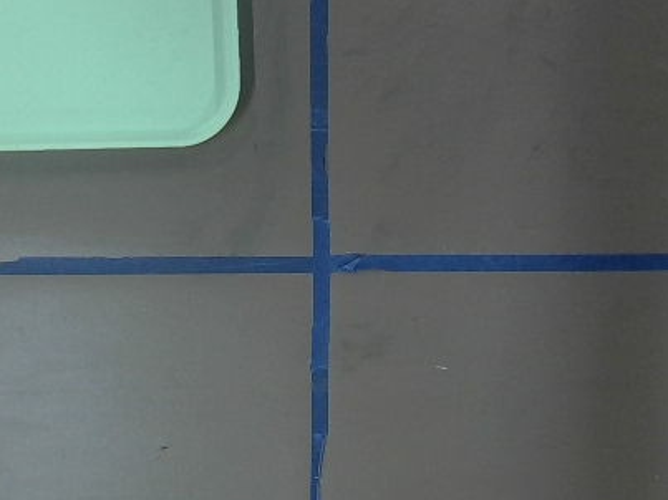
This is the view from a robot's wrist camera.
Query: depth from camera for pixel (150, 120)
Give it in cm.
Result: 43.5 cm
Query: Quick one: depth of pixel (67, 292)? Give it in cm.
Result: 44.0 cm
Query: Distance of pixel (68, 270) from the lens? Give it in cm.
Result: 43.9 cm
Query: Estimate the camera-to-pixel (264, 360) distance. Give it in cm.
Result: 44.9 cm
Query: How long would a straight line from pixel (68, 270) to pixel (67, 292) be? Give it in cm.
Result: 1.3 cm
